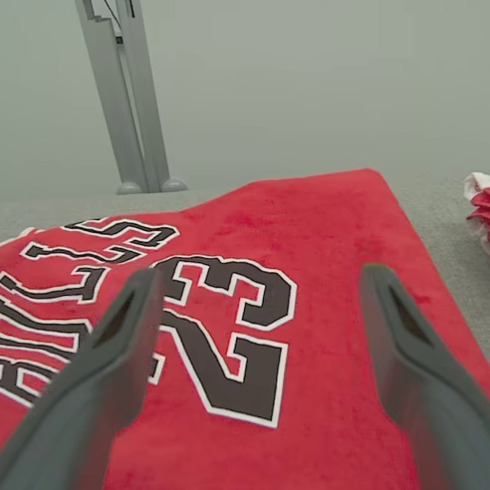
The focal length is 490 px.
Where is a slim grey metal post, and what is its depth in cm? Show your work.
Position in the image: (114, 55)
Endpoints: (85, 44), (145, 32)
Apparent span = √((145 - 85)² + (44 - 32)²) = 61 px
Real span ≈ 7.9 cm
Depth = focal length · real span / apparent span = 490 · 7.9 / 61 = 63.5 cm
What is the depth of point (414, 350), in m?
0.081
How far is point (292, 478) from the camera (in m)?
0.191
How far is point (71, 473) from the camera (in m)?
0.064
